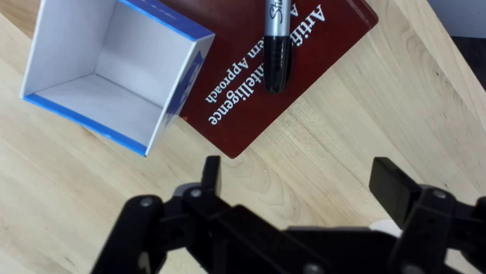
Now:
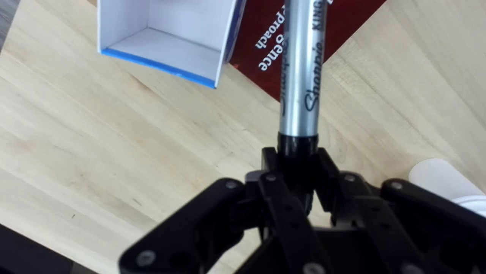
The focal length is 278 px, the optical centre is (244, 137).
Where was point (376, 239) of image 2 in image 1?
on the gripper
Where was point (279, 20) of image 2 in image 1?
[230, 77]
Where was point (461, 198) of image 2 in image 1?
hidden
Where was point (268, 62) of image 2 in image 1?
[218, 116]
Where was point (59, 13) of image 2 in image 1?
[0, 52]
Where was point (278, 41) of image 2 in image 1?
[228, 96]
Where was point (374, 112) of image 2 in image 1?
[326, 170]
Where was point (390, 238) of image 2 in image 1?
on the gripper
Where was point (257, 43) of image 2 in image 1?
[207, 97]
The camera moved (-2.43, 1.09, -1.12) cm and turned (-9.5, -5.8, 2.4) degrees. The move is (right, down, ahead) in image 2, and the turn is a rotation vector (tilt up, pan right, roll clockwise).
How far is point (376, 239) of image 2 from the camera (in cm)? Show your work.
In image 1: it moves with the camera, so can't triangulate
Estimated depth ≈ 8.2 cm
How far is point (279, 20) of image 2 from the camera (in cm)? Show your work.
In image 1: (230, 77)
Lens distortion: small
Without the rotation = (230, 77) rotated by (9.5, 5.8, -2.4) degrees = (255, 27)
Disparity in x = 255 - 279 = -24 px
Pixels from centre = 255 - 244 = 11 px
Depth = (focal length * move right - pixels from centre * move ahead) / disparity = (278 * (-2.43) - 11 * (-1.12)) / (-24) = (-675.54 - (-12.32)) / (-24) = -663.22 / (-24) = 27.6 cm
